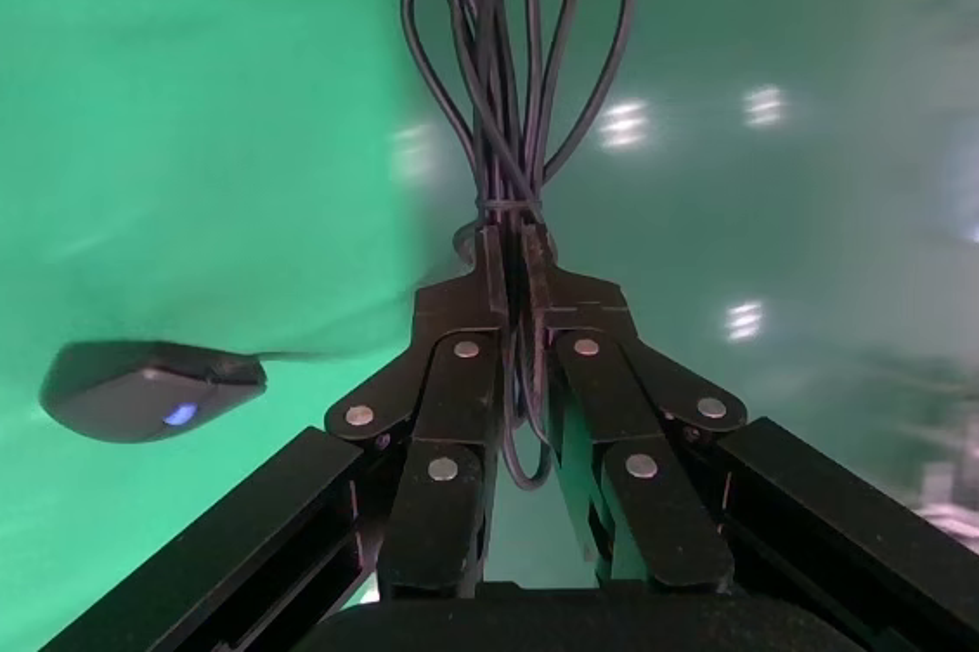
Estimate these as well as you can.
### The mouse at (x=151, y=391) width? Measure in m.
0.047 metres

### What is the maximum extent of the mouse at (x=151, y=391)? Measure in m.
0.106 metres

